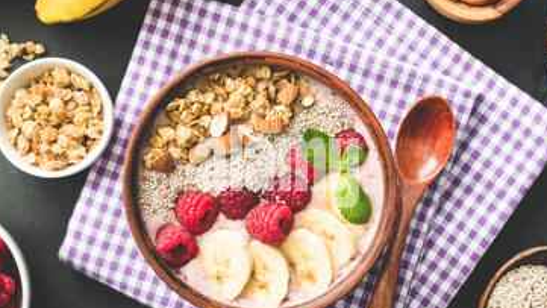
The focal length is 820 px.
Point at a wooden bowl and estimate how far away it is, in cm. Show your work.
Position in the image: (175, 276)
Edge pixels: (132, 140), (390, 234)
Apparent span = √((390 - 132)² + (234 - 140)²) = 275 px
True span ≈ 16.5 cm
Depth = focal length · true span / apparent span = 820 · 16.5 / 275 = 49.2 cm
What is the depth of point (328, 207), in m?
0.505
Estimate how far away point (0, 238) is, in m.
0.524
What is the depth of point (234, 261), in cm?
49.4
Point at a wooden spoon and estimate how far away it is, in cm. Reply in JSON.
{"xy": [412, 181], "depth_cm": 51.0}
